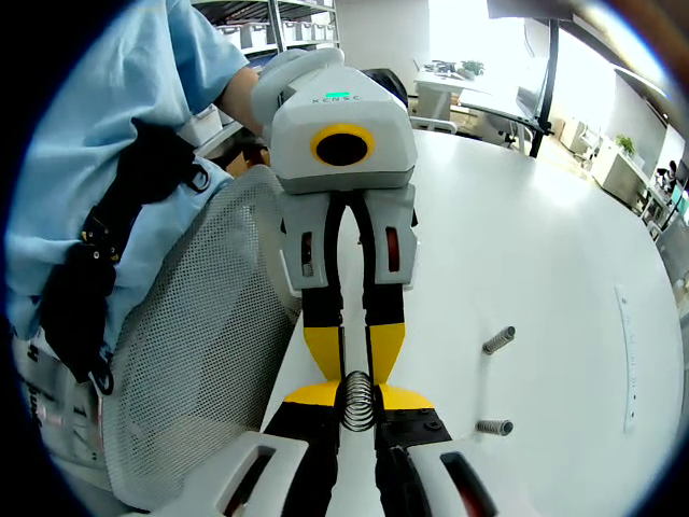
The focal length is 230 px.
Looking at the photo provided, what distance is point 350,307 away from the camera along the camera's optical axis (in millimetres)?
273

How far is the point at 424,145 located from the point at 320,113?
0.53m

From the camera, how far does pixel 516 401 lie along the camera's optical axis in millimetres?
183

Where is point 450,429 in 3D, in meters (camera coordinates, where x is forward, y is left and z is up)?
(0.183, -0.100, -0.161)

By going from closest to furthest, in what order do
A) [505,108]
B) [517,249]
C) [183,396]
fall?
[183,396]
[517,249]
[505,108]

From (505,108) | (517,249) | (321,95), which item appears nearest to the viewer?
(321,95)

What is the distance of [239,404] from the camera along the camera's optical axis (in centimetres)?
22.2

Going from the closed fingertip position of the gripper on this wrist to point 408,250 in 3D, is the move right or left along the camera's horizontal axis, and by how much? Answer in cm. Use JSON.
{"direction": "right", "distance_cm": 2.6}

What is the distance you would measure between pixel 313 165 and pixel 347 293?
0.20m

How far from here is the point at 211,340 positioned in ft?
0.70

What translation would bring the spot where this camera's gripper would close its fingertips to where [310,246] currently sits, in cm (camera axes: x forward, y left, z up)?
(0.5, 3.0, 7.8)

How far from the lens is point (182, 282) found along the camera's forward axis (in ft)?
0.62

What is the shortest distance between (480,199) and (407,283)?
0.35 m

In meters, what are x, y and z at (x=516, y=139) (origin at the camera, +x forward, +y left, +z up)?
(1.514, -1.577, 1.318)

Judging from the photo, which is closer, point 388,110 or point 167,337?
point 388,110

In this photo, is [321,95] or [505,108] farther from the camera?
[505,108]

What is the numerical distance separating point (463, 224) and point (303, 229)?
11.50 inches

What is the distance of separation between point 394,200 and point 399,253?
0.03 m

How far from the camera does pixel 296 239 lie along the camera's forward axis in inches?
5.08

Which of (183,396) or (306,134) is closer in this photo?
(306,134)

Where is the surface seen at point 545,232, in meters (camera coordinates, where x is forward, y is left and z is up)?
(0.309, -0.355, 0.079)

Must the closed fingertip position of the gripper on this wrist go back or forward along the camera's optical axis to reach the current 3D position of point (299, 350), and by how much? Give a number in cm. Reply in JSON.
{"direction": "forward", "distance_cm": 12.3}

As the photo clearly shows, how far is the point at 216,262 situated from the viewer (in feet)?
0.74

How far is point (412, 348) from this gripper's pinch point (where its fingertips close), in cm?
12.9

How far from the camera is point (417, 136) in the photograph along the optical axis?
53.0 centimetres

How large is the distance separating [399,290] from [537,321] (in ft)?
0.82

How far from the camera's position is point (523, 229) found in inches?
12.45
